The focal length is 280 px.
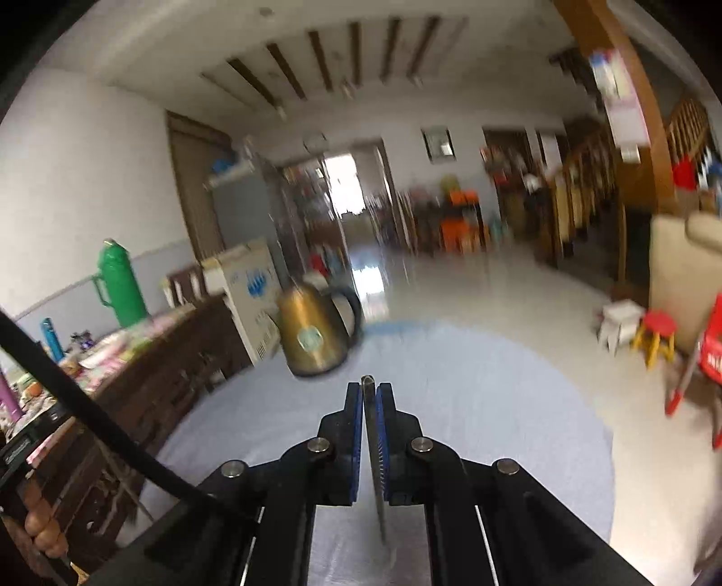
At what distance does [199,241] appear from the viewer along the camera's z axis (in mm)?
2237

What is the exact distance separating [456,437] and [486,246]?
4.15 meters

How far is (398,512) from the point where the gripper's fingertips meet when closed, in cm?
26.5

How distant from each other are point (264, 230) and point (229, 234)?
42.2 centimetres

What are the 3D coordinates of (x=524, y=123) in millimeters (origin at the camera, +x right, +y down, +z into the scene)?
(2878, -3527, 3477)

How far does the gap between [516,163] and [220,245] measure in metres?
4.85

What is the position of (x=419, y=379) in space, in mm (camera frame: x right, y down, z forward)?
(108, 123, 539)

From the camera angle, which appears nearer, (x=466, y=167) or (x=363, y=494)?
(x=363, y=494)

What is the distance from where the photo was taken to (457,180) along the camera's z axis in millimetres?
3945

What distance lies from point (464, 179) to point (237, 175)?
3.52m

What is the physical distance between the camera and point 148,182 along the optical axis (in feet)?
4.97

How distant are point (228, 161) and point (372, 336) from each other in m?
2.79

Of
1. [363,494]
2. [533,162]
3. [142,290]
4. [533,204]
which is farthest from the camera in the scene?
[533,162]

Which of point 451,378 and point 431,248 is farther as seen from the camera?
point 431,248

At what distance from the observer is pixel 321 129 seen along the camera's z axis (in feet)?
12.07

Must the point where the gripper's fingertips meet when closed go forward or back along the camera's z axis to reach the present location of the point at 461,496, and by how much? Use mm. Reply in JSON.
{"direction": "back", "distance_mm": 72}

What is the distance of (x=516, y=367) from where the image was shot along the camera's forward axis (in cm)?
48.6

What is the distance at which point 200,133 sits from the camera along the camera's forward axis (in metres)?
2.26

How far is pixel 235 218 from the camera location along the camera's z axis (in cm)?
258.9

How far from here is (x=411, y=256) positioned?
422.3 centimetres

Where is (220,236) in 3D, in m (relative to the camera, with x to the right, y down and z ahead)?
(-1.568, -0.879, 2.629)

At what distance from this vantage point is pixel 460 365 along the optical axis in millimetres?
545

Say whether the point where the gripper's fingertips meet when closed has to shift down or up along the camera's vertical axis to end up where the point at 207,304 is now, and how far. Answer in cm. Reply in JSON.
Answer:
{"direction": "up", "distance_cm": 8.1}

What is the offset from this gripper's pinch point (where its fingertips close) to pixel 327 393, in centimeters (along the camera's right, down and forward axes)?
(-8.1, 12.3, 43.5)

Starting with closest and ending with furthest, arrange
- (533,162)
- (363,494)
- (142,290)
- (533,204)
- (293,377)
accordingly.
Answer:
(363,494) < (293,377) < (142,290) < (533,204) < (533,162)

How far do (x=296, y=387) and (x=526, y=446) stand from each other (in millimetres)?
489

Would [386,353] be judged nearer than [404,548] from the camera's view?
No
